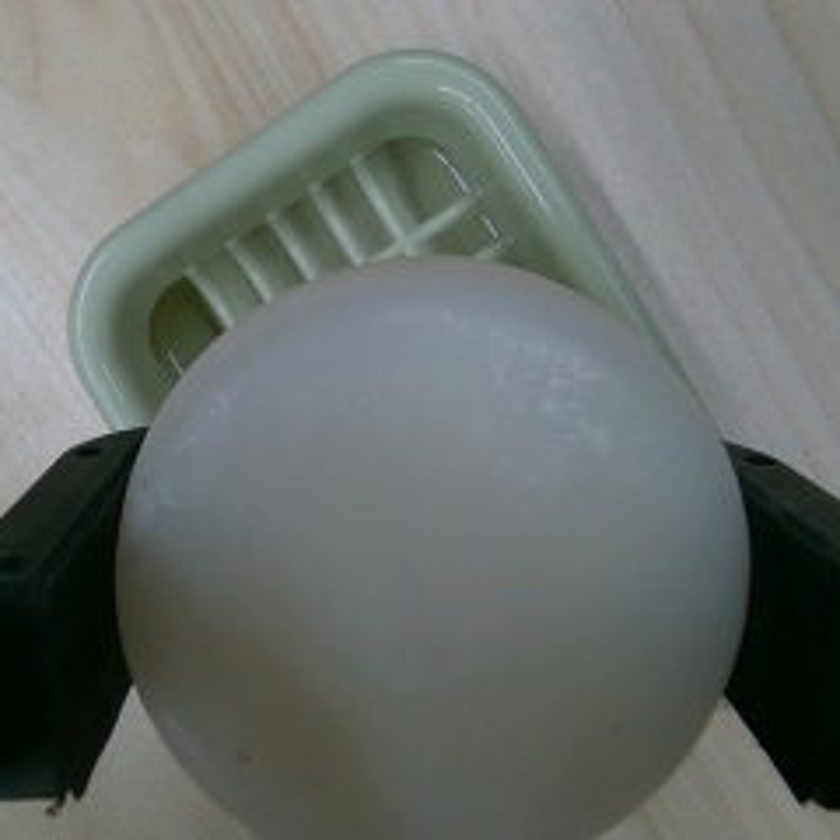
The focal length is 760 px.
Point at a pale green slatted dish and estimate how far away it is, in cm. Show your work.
Position in the image: (120, 316)
Endpoints: (90, 260), (580, 201)
Span in the image = sqrt((580 - 90)**2 + (260 - 201)**2) = 494 px
Actual span ~ 8.0 cm
Depth = focal length * actual span / span in the image = 760 * 8.0 / 494 = 12.3 cm
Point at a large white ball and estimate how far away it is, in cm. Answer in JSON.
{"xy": [432, 561], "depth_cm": 7.2}
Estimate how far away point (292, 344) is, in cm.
7.3
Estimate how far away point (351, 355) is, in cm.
7.3
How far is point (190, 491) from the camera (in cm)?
7.5
